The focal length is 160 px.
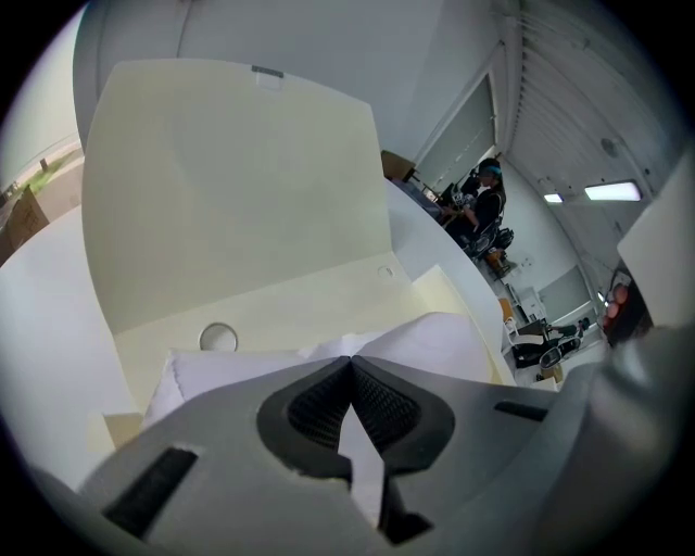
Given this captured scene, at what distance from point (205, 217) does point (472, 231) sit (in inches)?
65.48

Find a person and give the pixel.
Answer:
(483, 201)

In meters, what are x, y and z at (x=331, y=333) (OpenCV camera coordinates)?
(-0.014, 0.051, 0.144)

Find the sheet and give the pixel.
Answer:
(434, 338)

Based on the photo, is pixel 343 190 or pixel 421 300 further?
pixel 421 300

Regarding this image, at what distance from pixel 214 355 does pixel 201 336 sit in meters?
0.02

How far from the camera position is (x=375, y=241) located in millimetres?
217

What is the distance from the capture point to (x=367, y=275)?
19.9cm

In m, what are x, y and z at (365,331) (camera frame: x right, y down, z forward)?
(0.019, 0.055, 0.159)

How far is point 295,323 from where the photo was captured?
134 mm

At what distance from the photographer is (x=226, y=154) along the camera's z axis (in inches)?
3.63

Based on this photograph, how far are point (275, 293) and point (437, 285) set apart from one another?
0.19m

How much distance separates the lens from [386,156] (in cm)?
115.3

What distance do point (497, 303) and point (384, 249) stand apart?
397 mm

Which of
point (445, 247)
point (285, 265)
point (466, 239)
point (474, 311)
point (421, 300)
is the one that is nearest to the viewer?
point (285, 265)

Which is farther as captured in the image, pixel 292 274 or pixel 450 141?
pixel 450 141

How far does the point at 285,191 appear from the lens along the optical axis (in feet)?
0.43

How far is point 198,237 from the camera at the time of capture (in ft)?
0.30

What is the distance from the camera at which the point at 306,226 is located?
0.496 ft

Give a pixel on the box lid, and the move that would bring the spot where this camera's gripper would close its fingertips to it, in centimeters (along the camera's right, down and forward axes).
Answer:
(240, 186), offset (-9.1, -12.5, -0.4)
